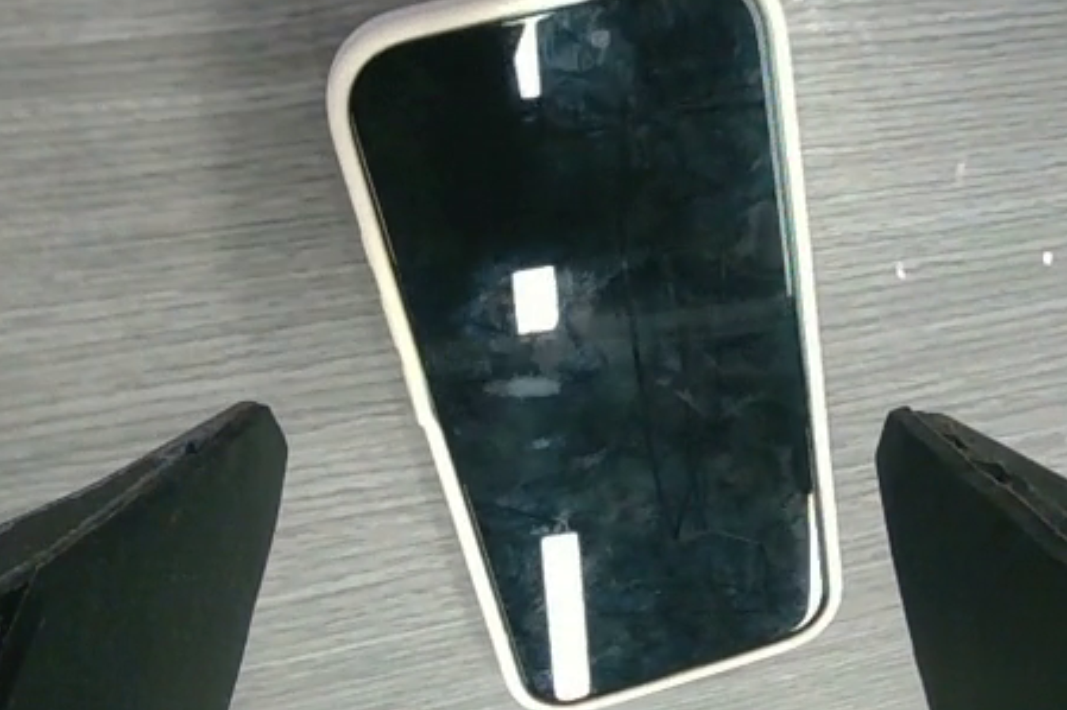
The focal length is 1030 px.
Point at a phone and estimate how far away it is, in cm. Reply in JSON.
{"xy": [562, 112], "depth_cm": 16.8}
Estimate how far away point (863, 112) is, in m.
0.193
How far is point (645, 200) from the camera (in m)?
0.178
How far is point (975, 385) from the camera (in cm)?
22.8
